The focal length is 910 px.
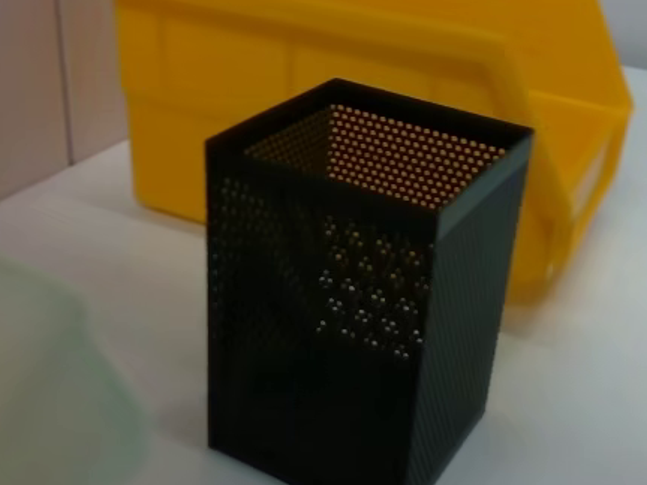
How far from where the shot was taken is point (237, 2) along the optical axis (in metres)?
0.362

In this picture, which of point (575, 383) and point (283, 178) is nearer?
point (283, 178)

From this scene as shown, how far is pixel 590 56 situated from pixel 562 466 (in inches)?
8.52

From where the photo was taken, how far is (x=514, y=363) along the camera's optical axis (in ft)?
1.161

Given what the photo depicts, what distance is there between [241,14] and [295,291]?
0.510ft

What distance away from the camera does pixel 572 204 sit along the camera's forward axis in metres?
0.353

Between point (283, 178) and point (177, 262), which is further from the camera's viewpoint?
point (177, 262)

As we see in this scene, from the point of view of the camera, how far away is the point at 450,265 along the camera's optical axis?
23.8 cm

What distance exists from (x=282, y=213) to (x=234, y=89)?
0.155 metres

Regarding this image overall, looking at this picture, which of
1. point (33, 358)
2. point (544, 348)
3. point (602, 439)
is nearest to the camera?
point (33, 358)

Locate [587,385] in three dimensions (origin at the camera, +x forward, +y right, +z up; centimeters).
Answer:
(34.4, 10.0, -5.4)

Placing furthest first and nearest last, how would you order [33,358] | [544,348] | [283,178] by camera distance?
[544,348]
[33,358]
[283,178]

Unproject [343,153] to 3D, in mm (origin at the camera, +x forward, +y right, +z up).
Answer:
(310, 7, 30)

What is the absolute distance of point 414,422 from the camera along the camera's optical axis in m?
0.253

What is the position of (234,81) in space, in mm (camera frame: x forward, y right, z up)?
(384, -37, 68)

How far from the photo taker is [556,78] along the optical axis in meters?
0.447

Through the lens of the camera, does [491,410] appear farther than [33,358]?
Yes

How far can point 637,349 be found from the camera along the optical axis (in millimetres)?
367

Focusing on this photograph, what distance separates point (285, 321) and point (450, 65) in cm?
12.8

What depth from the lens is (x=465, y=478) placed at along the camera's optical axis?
0.296 meters

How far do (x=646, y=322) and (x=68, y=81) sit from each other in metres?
0.300

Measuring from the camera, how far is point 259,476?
0.956 ft

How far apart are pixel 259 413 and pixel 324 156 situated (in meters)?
0.089
